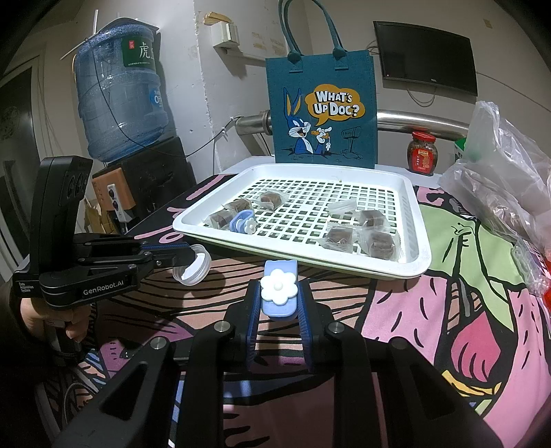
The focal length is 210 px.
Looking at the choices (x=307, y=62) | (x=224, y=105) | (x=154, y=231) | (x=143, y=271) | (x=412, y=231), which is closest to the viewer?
(x=143, y=271)

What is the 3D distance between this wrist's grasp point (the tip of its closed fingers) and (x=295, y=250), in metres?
0.068

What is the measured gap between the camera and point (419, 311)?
0.152 metres

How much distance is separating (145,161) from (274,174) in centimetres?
33.6

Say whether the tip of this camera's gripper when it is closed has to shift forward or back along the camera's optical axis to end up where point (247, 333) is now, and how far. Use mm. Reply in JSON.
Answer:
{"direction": "back", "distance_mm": 52}

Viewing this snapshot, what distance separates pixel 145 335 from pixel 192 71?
637mm

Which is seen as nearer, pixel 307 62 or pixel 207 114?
pixel 307 62

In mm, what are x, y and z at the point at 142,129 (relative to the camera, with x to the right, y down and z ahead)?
(-344, -261, 417)

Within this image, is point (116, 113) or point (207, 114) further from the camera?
point (207, 114)

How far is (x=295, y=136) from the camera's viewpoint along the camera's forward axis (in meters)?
0.496

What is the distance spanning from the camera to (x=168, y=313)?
0.188 metres

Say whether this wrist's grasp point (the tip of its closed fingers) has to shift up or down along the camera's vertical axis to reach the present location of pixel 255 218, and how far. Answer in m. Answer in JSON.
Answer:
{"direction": "up", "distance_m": 0.053}

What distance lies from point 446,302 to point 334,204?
0.640 ft

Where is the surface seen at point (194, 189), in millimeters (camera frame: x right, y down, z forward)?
(-199, -101, 478)

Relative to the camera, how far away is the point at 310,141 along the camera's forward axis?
489 mm

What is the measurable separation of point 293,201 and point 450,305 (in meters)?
0.266

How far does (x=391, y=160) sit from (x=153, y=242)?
1.622 metres

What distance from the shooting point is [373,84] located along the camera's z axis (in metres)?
0.344

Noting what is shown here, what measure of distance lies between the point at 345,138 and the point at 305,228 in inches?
12.06

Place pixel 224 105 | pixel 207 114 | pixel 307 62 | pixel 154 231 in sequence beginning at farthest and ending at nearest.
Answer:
pixel 224 105 → pixel 207 114 → pixel 307 62 → pixel 154 231

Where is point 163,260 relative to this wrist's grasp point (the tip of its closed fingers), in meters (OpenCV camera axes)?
(-0.100, -0.011, 0.034)

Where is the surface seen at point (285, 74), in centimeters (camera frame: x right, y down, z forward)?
(2.1, -38.1, 41.2)

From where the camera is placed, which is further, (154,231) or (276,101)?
(276,101)

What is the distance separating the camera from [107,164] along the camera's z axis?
0.443 metres

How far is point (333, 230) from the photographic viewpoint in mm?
220

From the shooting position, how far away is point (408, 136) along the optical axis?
3.985 ft

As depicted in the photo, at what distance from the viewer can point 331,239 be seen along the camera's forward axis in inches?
8.19
